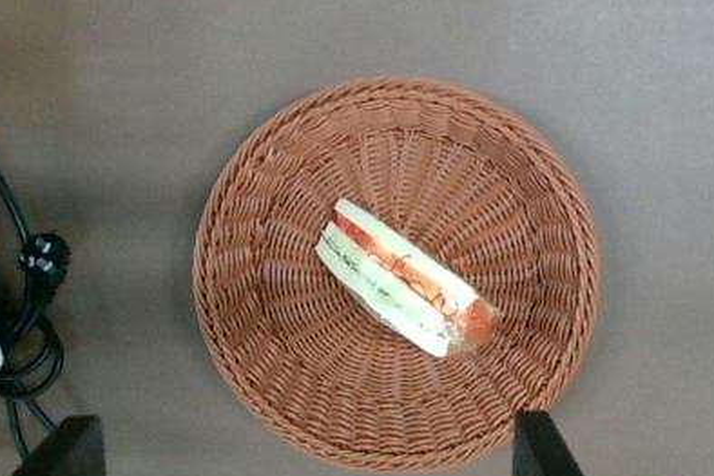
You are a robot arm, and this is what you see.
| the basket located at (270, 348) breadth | 29.6 cm |
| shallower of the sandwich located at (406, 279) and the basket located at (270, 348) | The sandwich |
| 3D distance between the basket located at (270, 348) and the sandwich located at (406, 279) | 14.8 cm |
